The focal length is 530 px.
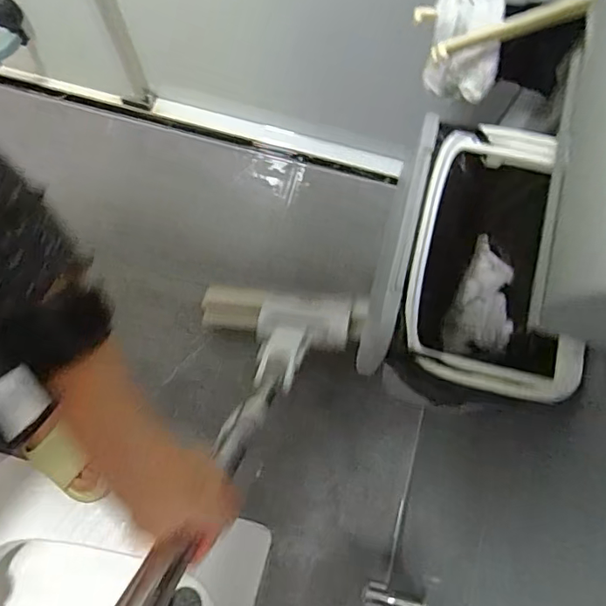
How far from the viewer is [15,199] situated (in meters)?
0.259

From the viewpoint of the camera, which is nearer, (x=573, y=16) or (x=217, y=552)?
(x=573, y=16)

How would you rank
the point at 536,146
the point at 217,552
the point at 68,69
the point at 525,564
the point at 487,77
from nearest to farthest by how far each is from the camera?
1. the point at 536,146
2. the point at 487,77
3. the point at 525,564
4. the point at 68,69
5. the point at 217,552

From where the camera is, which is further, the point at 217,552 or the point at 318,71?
the point at 217,552

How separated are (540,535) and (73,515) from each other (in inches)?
31.51

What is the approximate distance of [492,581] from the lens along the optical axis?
0.878 metres

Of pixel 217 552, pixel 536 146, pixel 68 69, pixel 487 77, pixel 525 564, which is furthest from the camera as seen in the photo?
pixel 217 552

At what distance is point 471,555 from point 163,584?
75.3cm

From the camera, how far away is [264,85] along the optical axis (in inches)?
41.97

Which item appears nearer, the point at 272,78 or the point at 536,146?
the point at 536,146

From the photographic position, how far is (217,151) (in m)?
1.092

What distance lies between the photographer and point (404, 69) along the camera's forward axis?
0.953m

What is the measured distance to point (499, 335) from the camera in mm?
639

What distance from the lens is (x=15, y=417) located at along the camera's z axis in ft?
0.808

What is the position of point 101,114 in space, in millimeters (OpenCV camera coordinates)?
(-410, -383, 1084)

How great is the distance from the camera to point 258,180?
107.8 centimetres

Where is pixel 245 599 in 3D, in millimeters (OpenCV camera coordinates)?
(-116, 598, 1075)

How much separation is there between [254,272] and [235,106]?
0.348 metres

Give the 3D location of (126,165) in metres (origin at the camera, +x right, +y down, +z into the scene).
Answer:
(-0.368, -0.286, 1.107)

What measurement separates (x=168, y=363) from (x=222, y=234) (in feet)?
0.926

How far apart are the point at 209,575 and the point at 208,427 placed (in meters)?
0.387

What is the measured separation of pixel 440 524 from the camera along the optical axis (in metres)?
0.940

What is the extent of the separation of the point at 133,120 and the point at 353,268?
21.34 inches
